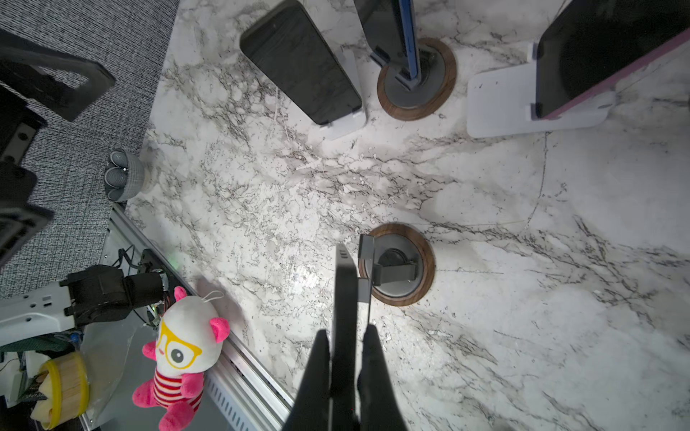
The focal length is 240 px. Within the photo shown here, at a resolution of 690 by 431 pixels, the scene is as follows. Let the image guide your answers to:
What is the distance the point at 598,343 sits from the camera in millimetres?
215

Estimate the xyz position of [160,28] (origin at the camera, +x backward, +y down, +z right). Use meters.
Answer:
(-0.610, -0.420, -0.441)

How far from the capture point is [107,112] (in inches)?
23.23

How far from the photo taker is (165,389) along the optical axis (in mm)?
396

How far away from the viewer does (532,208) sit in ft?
0.793

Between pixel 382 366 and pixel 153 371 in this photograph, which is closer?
pixel 382 366

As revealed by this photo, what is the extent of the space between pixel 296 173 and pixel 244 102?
0.179m

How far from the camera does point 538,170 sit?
0.241m

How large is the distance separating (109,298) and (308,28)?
50.3 centimetres

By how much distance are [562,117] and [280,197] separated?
0.352 metres

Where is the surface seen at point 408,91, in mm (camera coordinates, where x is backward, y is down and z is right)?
(-294, -131, 89)

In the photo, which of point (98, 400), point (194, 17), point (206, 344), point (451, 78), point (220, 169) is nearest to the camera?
point (451, 78)

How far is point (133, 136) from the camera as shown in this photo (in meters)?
0.648

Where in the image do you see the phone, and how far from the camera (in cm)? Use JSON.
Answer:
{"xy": [345, 295], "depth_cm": 7.7}

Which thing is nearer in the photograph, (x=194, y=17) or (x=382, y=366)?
(x=382, y=366)

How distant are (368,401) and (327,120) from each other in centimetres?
31.9

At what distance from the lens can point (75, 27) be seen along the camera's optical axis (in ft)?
1.642

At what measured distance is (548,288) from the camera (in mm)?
233
